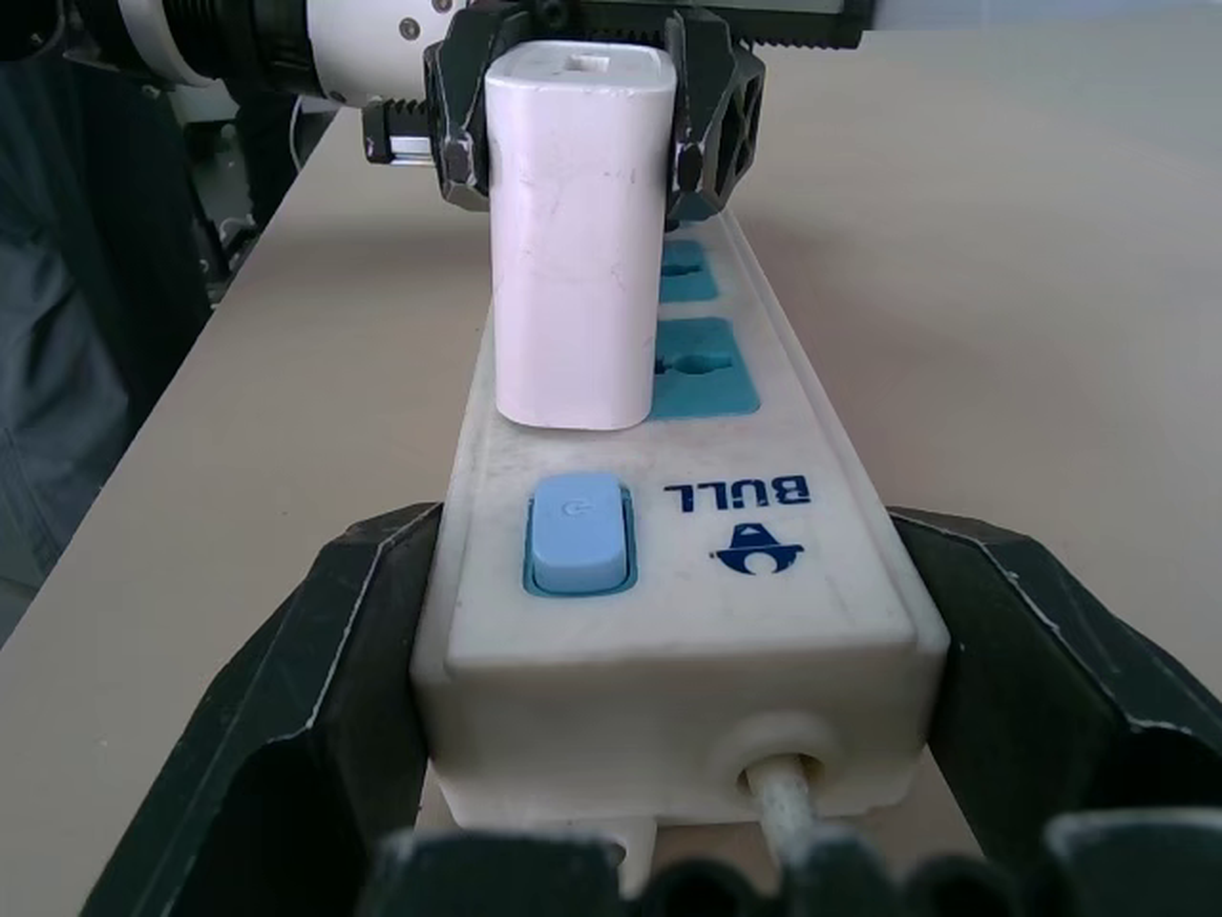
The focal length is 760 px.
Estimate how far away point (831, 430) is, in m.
0.10
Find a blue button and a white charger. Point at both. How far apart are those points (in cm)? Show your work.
Blue button: at (575, 532), depth ≈ 8.4 cm
White charger: at (568, 228), depth ≈ 9.4 cm
Difference across the image ≈ 3.7 cm
Depth difference = 9.4 − 8.4 = 1.0 cm
Straight-line distance = √(difference across the image² + depth difference²) = √(3.7² + 1.0²) = 3.8 cm
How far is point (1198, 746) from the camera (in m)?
0.06
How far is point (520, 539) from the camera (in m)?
0.09
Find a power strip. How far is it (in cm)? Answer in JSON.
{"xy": [669, 575], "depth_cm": 8.2}
